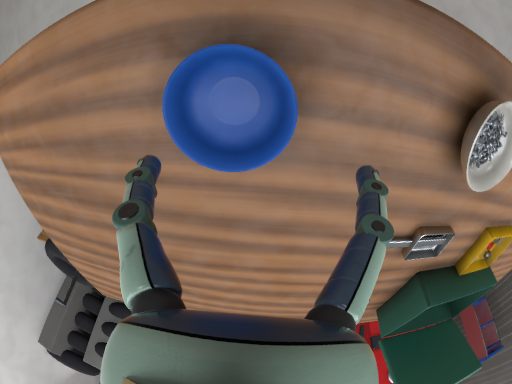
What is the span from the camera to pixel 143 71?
0.145m

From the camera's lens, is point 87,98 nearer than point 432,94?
No

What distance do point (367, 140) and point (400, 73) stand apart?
6.8 cm

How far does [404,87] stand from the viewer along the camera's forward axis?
0.138 meters

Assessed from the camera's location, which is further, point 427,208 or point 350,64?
point 427,208

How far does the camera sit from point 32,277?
1433mm

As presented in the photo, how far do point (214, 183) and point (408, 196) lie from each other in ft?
0.721

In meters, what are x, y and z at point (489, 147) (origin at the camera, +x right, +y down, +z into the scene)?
(0.264, -0.050, 0.138)

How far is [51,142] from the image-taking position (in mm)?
189

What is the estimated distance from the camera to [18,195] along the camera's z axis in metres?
1.340

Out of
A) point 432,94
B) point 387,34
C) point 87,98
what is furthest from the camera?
point 87,98

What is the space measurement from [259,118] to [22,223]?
2923mm

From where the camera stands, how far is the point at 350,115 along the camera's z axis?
0.161 m

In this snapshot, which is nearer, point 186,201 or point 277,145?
point 277,145

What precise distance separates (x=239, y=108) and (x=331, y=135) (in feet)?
0.265

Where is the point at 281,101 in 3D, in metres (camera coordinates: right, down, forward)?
(0.018, -0.064, 0.143)

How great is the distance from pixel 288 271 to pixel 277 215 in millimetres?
125

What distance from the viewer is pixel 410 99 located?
0.469ft

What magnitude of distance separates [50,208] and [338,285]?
0.467 m

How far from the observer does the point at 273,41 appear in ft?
0.426

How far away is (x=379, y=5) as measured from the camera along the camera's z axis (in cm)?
9.9

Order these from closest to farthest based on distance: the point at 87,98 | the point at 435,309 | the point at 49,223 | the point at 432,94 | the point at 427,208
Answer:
the point at 432,94
the point at 87,98
the point at 427,208
the point at 49,223
the point at 435,309

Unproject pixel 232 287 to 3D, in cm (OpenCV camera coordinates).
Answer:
(-4.2, 17.2, 36.4)
